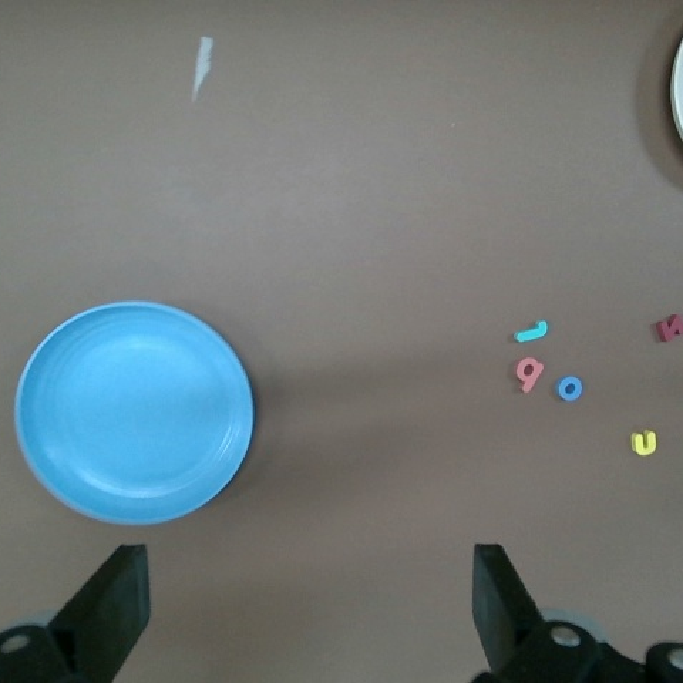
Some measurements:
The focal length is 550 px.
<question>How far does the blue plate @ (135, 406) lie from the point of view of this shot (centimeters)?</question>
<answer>Approximately 49.0 centimeters.</answer>
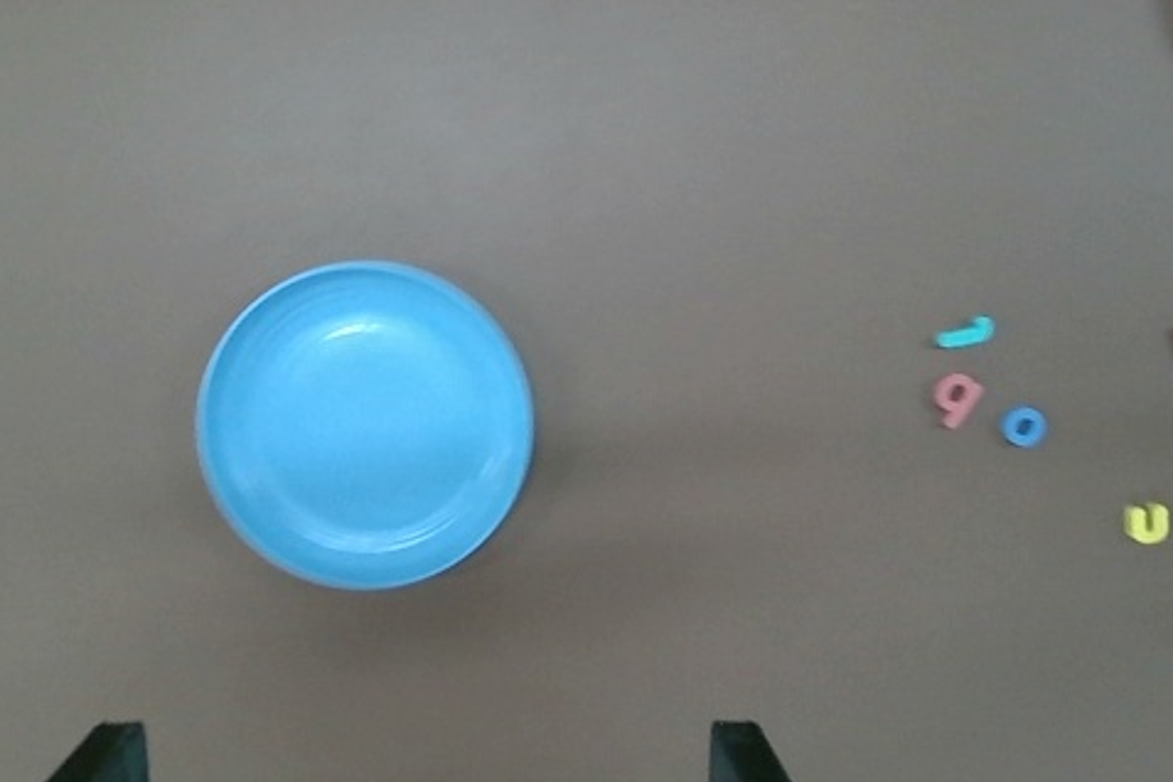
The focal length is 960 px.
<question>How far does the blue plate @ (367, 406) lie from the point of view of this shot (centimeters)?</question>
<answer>Approximately 58.1 centimeters.</answer>
